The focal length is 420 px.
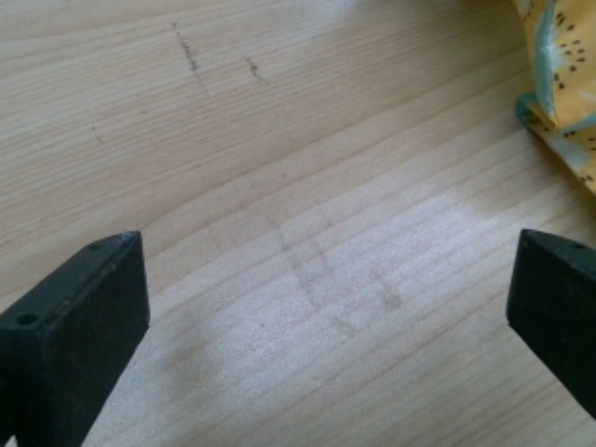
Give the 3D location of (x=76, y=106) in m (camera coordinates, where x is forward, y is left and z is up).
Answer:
(0.152, 0.083, 0.043)

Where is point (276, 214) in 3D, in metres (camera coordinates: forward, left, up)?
(0.135, 0.007, 0.003)

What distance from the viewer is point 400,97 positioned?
157mm

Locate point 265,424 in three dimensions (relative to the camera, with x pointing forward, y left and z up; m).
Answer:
(0.109, 0.009, -0.053)

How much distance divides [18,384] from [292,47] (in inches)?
5.83

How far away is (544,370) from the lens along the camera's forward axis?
117 millimetres

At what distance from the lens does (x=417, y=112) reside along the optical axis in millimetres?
154

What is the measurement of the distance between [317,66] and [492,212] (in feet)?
0.27

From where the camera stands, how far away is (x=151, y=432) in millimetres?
108

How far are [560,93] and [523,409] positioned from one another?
0.314 ft

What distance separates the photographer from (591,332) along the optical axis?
0.240ft

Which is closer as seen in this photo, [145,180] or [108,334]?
[108,334]

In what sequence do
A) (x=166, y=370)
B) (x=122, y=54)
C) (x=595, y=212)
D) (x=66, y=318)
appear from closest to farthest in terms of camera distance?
1. (x=66, y=318)
2. (x=166, y=370)
3. (x=595, y=212)
4. (x=122, y=54)

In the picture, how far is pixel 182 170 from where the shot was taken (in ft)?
0.46

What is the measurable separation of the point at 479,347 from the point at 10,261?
143mm

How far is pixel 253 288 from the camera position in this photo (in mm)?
125

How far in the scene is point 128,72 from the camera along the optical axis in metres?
0.16

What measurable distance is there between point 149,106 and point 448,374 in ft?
0.44

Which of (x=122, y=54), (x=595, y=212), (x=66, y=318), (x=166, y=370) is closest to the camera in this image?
(x=66, y=318)

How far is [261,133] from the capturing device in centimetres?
14.8

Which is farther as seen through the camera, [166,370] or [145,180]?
[145,180]

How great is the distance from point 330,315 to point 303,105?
0.255 ft
